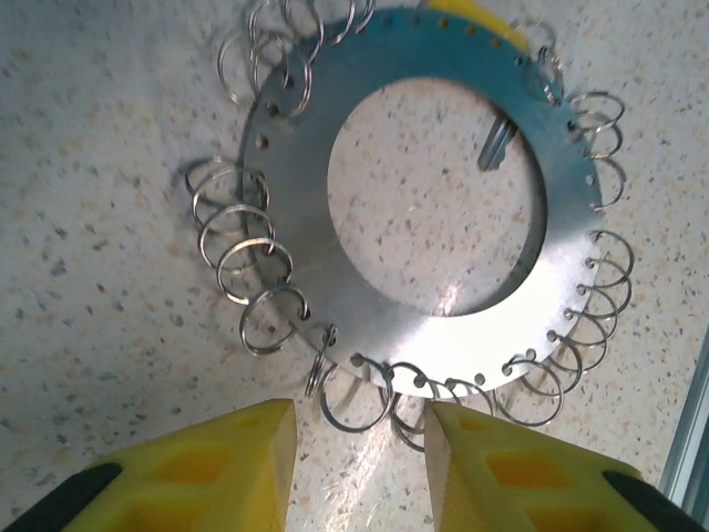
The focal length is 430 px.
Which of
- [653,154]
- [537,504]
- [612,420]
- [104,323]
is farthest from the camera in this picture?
[653,154]

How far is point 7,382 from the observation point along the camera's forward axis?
0.111 m

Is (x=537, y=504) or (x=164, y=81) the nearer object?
(x=537, y=504)

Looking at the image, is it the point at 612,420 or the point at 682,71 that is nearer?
the point at 612,420

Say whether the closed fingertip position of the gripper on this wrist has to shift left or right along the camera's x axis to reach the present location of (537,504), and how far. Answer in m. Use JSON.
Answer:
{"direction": "right", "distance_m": 0.024}

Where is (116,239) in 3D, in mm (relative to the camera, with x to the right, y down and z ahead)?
(-68, -7, 123)

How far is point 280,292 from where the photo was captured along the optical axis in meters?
0.134

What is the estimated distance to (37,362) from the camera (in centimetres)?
11.4

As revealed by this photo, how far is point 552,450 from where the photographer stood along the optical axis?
0.227ft

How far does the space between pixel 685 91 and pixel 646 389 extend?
0.459 ft

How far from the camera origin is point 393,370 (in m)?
0.142

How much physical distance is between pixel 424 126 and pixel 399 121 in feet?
0.033

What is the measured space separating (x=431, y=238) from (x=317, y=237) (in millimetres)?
42

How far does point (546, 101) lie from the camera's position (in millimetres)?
171

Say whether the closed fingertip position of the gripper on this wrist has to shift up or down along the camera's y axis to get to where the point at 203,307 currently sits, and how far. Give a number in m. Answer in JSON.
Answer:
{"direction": "up", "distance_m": 0.022}

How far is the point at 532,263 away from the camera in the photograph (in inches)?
6.49

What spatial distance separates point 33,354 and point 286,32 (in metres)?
0.124

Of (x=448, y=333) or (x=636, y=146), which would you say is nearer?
(x=448, y=333)

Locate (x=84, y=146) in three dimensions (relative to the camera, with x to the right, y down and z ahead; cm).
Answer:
(-7.7, -3.4, 12.3)

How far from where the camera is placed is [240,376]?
0.129 meters

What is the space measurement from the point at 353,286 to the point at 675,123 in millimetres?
174

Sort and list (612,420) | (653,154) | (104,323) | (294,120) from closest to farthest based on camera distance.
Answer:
(104,323) → (294,120) → (612,420) → (653,154)

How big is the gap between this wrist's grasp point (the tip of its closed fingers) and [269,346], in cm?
4.9

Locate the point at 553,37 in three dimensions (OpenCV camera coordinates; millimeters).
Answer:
(84, -96, 180)

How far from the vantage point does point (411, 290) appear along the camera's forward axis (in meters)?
0.149

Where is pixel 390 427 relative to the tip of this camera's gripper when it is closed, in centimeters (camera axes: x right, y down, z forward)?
(1.1, 1.9, 4.8)
